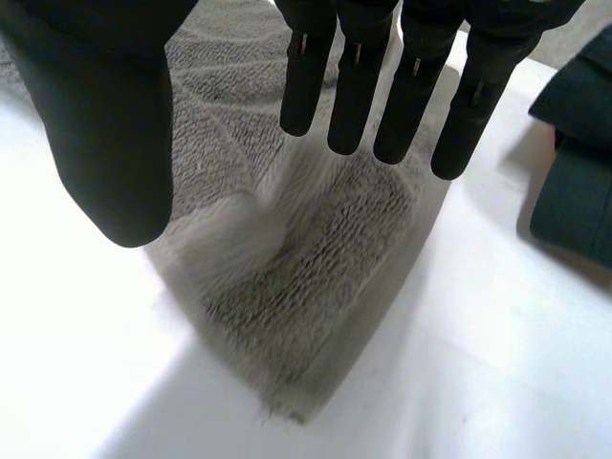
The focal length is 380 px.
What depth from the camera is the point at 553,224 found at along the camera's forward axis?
0.724ft

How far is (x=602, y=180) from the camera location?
0.227 meters

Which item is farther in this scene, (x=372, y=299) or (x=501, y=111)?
(x=501, y=111)

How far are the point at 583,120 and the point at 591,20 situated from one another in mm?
407

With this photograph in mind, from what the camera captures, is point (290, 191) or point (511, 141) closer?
point (290, 191)

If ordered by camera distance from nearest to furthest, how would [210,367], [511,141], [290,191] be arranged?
1. [210,367]
2. [290,191]
3. [511,141]

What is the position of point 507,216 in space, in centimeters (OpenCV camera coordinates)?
(13.9, -0.7, 25.4)

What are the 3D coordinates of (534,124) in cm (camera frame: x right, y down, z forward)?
(22.3, -9.8, 36.0)

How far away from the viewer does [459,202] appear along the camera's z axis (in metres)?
0.254

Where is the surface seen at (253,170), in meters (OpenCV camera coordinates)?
(-0.028, -0.032, 0.217)

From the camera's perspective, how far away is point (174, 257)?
177mm

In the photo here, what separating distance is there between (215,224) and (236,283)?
34mm

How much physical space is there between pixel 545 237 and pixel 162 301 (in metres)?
0.218

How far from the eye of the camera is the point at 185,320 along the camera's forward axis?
16.4cm

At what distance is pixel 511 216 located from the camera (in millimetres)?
255

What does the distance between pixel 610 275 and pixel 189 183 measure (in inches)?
10.18

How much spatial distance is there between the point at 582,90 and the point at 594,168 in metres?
0.049

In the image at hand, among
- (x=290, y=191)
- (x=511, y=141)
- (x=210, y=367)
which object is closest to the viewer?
(x=210, y=367)

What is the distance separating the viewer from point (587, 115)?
0.226 meters

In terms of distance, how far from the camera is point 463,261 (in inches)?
8.59

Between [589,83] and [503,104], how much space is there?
0.572 feet

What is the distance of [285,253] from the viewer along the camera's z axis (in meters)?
0.194

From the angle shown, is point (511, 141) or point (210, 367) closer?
point (210, 367)
